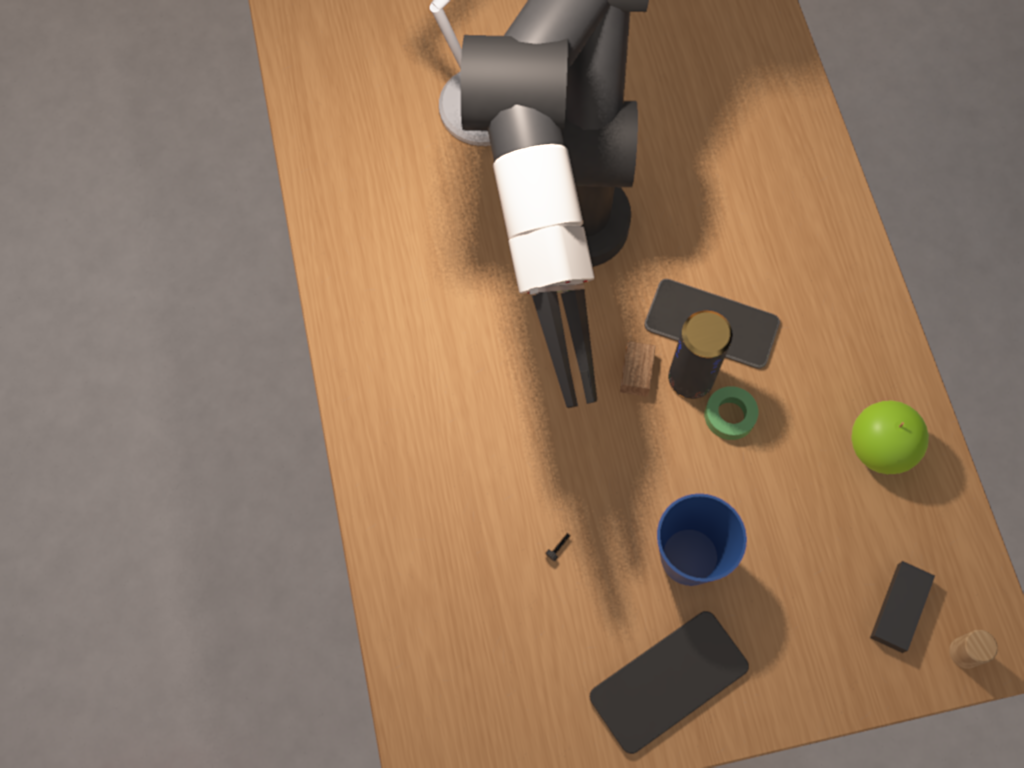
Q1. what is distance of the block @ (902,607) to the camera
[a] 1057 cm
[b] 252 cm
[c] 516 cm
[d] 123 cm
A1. d

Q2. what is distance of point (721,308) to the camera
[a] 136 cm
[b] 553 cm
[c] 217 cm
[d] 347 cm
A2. a

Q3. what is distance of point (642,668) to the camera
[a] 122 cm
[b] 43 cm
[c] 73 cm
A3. a

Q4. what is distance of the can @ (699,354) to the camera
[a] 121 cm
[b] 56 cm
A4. a

